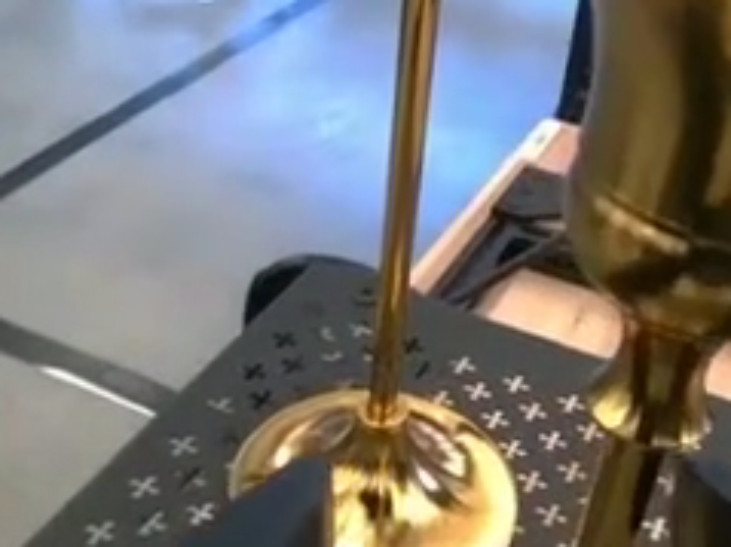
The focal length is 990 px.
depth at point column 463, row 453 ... 233 mm
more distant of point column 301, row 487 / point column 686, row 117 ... Point column 301, row 487
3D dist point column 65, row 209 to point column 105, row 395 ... 651 mm
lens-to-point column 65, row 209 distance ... 2260 mm
